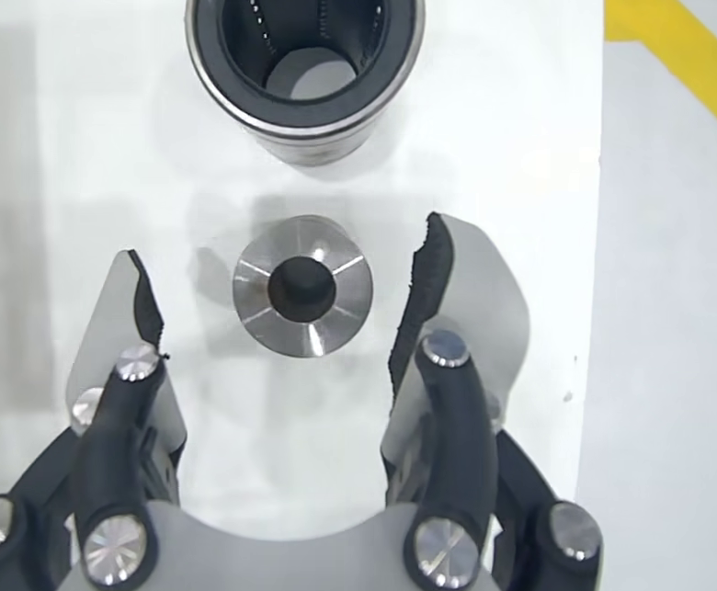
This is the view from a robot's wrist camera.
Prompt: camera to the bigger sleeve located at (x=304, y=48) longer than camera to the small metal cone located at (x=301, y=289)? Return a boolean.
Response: True

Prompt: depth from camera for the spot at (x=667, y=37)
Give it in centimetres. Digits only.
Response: 73.1

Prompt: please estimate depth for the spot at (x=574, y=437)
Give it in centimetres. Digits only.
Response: 18.4

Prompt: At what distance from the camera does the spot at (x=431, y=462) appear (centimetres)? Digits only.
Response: 6.9

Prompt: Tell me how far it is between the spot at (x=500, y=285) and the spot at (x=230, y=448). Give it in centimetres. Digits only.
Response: 13.4

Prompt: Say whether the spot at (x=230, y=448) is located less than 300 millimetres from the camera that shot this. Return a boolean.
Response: True

